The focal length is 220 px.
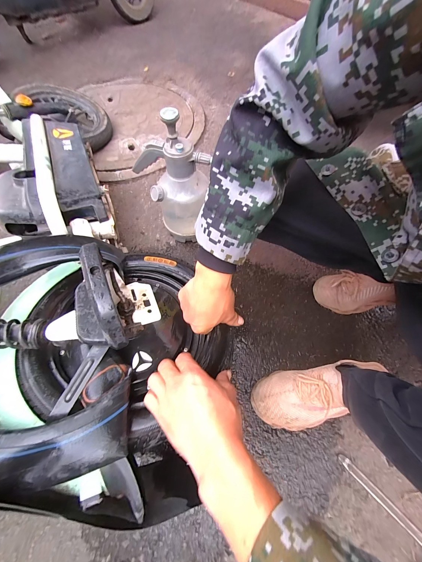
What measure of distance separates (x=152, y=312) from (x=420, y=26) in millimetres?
371

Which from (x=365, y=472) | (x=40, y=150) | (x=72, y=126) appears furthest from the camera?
(x=72, y=126)

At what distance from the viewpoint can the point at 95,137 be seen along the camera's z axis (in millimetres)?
856

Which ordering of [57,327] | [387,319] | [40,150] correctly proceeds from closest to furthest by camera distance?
[57,327] < [40,150] < [387,319]

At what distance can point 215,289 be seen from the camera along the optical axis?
0.32m

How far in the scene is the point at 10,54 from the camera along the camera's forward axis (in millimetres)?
1243

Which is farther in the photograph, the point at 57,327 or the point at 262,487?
the point at 57,327

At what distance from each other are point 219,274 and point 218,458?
20.4 cm

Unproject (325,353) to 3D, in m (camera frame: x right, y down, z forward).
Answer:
(0.291, 0.183, 0.556)

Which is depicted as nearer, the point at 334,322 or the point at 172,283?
the point at 172,283

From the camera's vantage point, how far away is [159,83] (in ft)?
3.77

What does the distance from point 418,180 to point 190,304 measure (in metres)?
0.30

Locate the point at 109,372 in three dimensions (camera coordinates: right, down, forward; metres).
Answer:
(-0.138, 0.125, 0.304)

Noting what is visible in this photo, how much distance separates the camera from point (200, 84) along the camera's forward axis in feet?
3.68

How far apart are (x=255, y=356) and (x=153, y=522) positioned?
349mm

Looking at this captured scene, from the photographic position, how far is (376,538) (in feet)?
1.36

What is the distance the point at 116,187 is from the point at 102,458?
832mm

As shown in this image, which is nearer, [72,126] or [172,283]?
[172,283]

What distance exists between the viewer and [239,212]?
264 mm

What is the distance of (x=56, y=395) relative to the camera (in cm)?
30.0

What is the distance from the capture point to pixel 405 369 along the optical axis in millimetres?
533

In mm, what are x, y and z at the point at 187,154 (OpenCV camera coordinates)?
(-52, -285, 491)

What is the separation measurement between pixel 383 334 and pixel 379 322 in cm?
3.1
